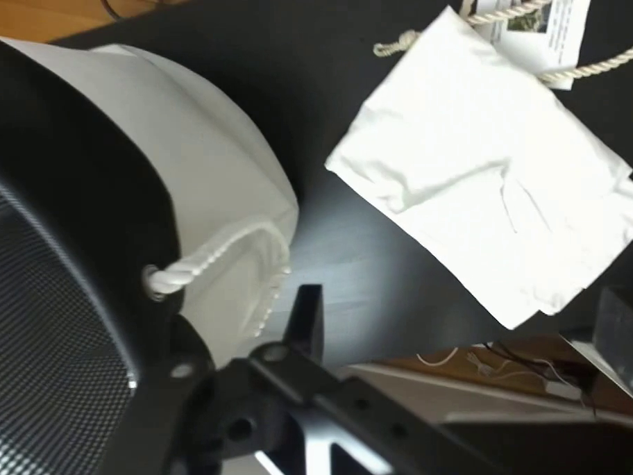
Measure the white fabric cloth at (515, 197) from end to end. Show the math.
Actual span ~ 38.2 cm
Edges: (384, 81), (600, 273)
Span in pixels = sqrt((600 - 384)**2 + (273 - 81)**2) = 289 px
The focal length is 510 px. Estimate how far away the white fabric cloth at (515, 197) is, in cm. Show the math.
Depth = focal length * actual span / span in pixels = 510 * 38.2 / 289 = 67.4 cm
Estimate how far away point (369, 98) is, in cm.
63.8
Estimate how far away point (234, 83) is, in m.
0.667
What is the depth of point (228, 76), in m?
0.665
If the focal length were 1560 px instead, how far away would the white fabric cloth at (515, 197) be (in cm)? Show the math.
Depth = focal length * actual span / span in pixels = 1560 * 38.2 / 289 = 206.2 cm
